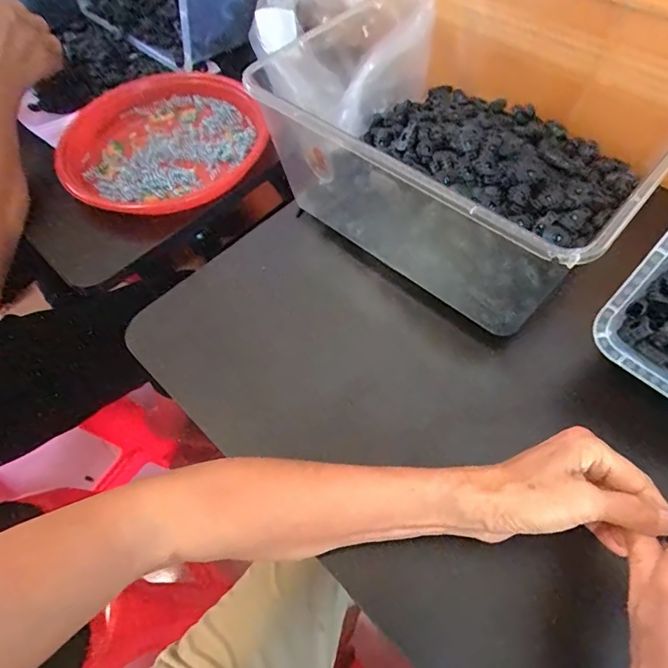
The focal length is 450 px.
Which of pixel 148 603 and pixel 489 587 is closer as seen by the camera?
pixel 489 587

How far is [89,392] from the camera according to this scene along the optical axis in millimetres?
627

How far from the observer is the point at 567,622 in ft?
1.028

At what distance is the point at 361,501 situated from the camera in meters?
0.281

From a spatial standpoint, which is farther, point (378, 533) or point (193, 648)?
point (193, 648)

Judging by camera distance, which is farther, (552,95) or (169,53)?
(169,53)

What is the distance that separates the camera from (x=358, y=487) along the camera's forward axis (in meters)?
0.284

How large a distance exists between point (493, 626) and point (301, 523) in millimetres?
160

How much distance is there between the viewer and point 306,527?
285 mm

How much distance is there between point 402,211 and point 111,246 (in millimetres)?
341

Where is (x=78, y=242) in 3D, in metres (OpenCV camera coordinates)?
(-0.296, -0.106, 0.524)

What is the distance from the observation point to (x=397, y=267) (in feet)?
1.380

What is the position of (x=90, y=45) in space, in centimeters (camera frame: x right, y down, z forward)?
(-39.2, -46.6, 73.1)

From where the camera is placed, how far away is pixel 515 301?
0.365 m

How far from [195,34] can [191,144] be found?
0.644 ft

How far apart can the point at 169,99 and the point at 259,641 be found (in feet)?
2.099

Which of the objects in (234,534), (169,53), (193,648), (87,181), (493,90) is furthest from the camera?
(169,53)

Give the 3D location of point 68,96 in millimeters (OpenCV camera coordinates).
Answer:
(-385, -344, 658)

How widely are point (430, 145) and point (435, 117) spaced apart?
9.4cm

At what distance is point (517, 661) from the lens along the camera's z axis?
0.306 m

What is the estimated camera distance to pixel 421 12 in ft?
1.595

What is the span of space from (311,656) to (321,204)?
46.6 cm

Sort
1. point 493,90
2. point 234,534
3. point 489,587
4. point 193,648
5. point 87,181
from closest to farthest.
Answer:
1. point 234,534
2. point 489,587
3. point 193,648
4. point 87,181
5. point 493,90
